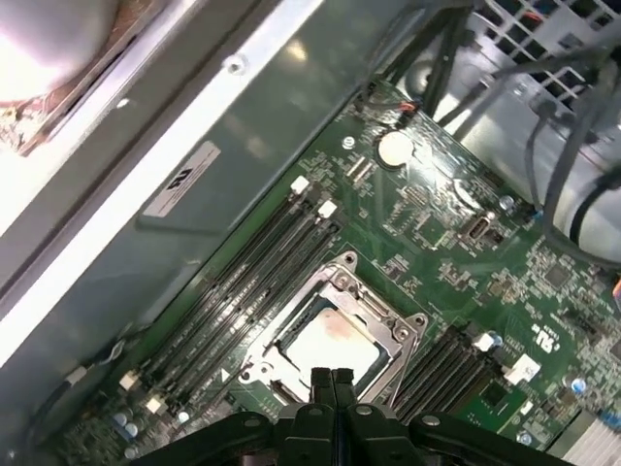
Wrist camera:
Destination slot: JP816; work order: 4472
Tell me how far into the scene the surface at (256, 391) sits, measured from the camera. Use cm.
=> 23.0 cm
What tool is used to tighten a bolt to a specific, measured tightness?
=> A torque wrench
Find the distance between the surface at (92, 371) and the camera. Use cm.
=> 20.4 cm
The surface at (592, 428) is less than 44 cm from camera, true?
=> yes
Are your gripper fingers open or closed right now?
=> Closed, or nearly so
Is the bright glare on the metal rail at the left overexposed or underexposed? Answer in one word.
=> Overexposed
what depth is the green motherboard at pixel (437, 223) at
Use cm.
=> 23.0 cm
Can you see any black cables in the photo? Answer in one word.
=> Yes
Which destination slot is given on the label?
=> The destination slot is JP816.
